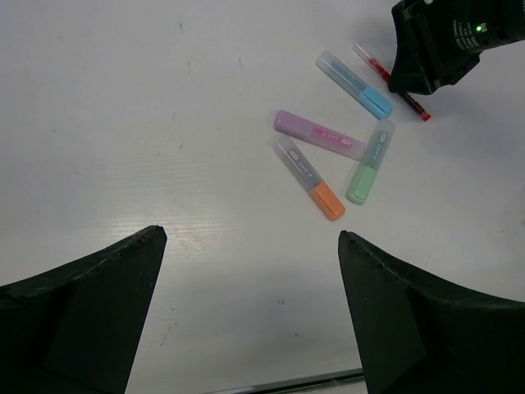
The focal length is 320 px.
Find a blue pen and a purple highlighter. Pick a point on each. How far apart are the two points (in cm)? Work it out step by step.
Blue pen: pixel (329, 63), depth ≈ 41.2 cm
Purple highlighter: pixel (289, 123), depth ≈ 38.5 cm
Gap in the image plane ≈ 10.0 cm
Depth gap = 41.2 − 38.5 = 2.7 cm
Distance = √(gap in the image plane² + depth gap²) = √(10.0² + 2.7²) = 10.4 cm
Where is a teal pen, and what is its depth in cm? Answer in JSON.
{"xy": [363, 178], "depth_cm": 38.9}
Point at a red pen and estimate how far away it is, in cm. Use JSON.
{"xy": [363, 53], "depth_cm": 43.2}
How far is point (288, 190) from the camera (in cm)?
38.4
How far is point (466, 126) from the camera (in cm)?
43.9
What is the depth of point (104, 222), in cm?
34.7
